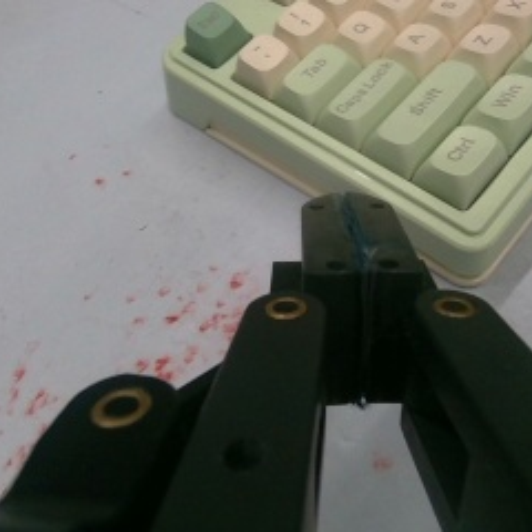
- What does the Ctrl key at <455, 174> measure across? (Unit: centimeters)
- 2.2 centimeters
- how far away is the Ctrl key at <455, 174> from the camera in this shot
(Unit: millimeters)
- 129 millimeters
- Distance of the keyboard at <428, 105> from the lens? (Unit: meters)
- 0.141 meters
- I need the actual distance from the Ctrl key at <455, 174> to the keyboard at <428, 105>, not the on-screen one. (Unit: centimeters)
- 2.6 centimeters
